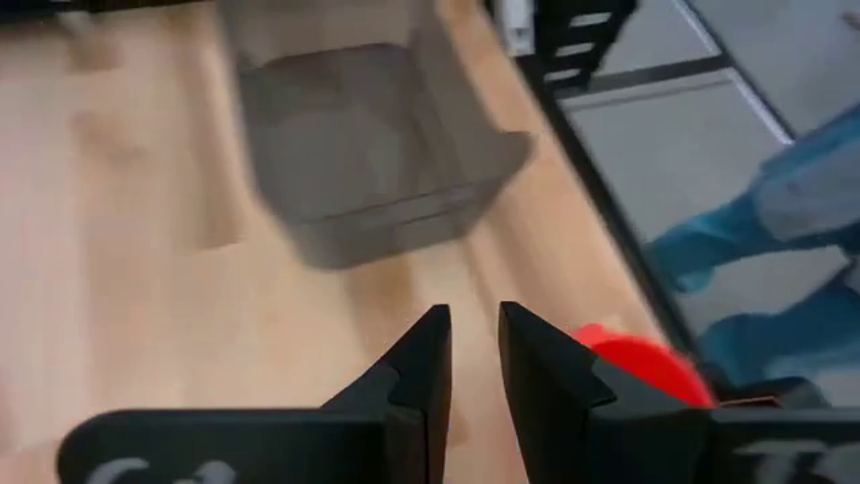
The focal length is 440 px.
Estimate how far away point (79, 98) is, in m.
0.29
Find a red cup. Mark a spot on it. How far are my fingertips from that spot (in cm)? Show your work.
Where the fingertips would meet: pixel (474, 323), depth ≈ 11.0 cm
Red cup: pixel (637, 355), depth ≈ 21.3 cm
Ahead = object depth − fingertip depth = 21.3 − 11.0 = 10.3 cm
Right of the fingertips ≈ 9.0 cm
Down from the fingertips ≈ 3.4 cm
Straight-line distance = √(ahead² + right² + down²) = √(10.3² + 9.0² + 3.4²) = 14.1 cm
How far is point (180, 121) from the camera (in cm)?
29.0
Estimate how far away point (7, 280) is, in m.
0.23
